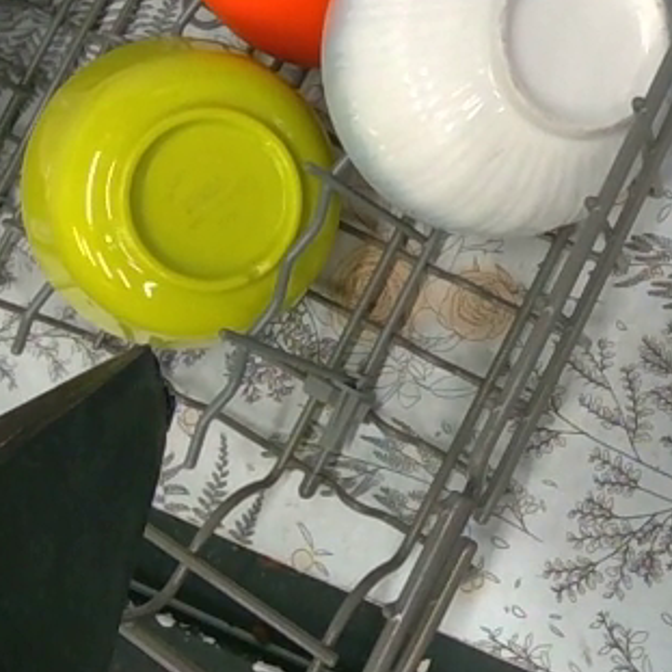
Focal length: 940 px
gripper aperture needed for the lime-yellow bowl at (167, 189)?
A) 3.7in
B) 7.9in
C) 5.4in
A) 3.7in
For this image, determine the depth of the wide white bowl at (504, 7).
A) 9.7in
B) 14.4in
A) 9.7in
